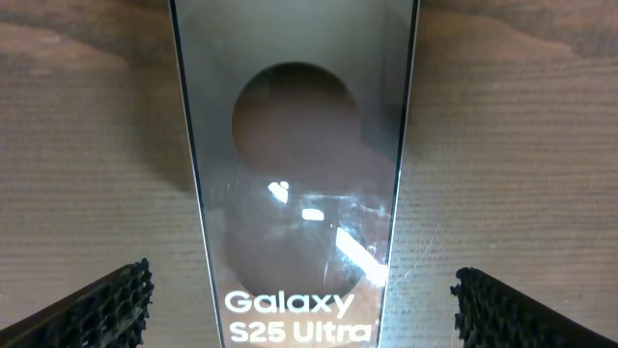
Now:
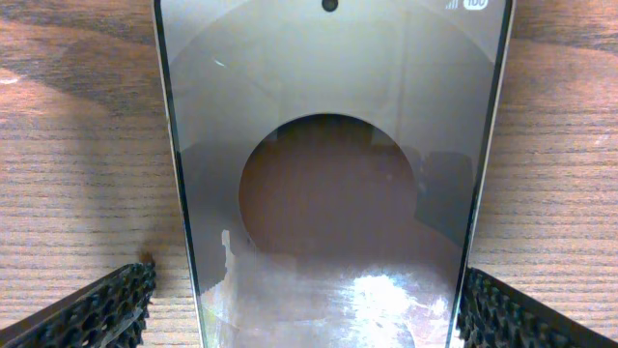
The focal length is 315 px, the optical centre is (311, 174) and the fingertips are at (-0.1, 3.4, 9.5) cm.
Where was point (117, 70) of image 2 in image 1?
[136, 31]
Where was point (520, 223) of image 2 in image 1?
[444, 150]
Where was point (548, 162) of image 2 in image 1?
[460, 103]
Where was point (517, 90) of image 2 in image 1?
[434, 48]
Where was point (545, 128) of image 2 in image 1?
[456, 77]
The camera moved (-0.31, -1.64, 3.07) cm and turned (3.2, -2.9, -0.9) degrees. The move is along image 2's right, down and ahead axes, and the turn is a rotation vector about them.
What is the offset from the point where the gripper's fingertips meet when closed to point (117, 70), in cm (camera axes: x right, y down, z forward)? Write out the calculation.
Match in image 1: (136, 31)
Lens distortion: small
Without the rotation = (136, 31) rotated by (-3.2, 2.9, 0.9) degrees = (162, 53)
Disparity in x = 162 - 117 = 45 px
Pixels from centre = 162 - 311 = -149 px
Depth = (focal length * move right - pixels from centre * move ahead) / disparity = (315 * (-0.31) - (-149) * 3.07) / 45 = (-97.65 - (-457.43)) / 45 = 359.78 / 45 = 8.0 cm
Right of the camera = (x - centre x) * depth / focal length = (117 - 311) * 8.0 / 315 = -4.9 cm
Down from the camera = (y - centre y) * depth / focal length = (70 - 174) * 8.0 / 315 = -2.6 cm
From the fingertips = (right, down, depth) - fingertips = (-4.9, -2.6, 8.0) - (-0.1, 3.4, 9.5) = (-4.8, -6.0, -1.5) cm
Would the fingertips close on that exact spot? no
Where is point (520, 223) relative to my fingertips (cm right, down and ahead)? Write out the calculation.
Match in image 1: (444, 150)
Lens distortion: small
Without the rotation = (444, 150) rotated by (-3.2, 2.9, 0.9) degrees = (463, 170)
Disparity in x = 463 - 520 = -57 px
Pixels from centre = 463 - 311 = 152 px
Depth = (focal length * move right - pixels from centre * move ahead) / disparity = (315 * (-0.31) - 152 * 3.07) / (-57) = (-97.65 - 466.64) / (-57) = -564.29 / (-57) = 9.9 cm
Right of the camera = (x - centre x) * depth / focal length = (520 - 311) * 9.9 / 315 = 6.6 cm
Down from the camera = (y - centre y) * depth / focal length = (223 - 174) * 9.9 / 315 = 1.5 cm
From the fingertips = (right, down, depth) - fingertips = (6.6, 1.5, 9.9) - (-0.1, 3.4, 9.5) = (6.7, -1.9, 0.4) cm
Would the fingertips close on that exact spot? no
